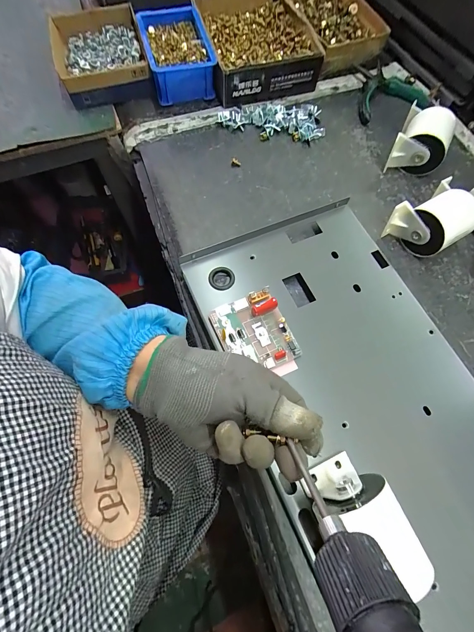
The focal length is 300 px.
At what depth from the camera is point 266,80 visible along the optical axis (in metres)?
0.449

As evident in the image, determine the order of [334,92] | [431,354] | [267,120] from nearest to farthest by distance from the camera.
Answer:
[431,354], [267,120], [334,92]

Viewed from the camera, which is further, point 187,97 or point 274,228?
point 187,97

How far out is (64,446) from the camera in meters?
0.196

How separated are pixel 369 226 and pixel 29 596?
0.469m

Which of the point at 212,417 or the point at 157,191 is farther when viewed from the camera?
the point at 157,191

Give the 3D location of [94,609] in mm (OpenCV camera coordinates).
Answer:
(-87, 180, 181)

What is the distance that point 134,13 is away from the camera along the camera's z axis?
1.483 feet

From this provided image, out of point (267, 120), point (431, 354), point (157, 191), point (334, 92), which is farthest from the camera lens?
point (334, 92)

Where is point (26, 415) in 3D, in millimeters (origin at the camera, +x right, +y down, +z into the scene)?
(-131, 62, 183)

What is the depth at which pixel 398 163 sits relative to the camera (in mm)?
432

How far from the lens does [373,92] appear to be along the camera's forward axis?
496 mm

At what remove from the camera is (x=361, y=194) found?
42.5cm

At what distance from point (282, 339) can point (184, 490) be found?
0.238m

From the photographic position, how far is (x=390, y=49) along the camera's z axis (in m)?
0.549

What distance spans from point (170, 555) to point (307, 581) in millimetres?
178

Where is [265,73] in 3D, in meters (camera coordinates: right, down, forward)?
(0.043, -0.362, 0.439)

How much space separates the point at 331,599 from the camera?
115 millimetres

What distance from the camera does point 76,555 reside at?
0.182 metres

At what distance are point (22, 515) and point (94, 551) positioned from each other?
0.065 metres

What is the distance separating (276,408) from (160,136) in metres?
0.420

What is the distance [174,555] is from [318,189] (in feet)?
1.682

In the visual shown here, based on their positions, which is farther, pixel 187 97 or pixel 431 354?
pixel 187 97
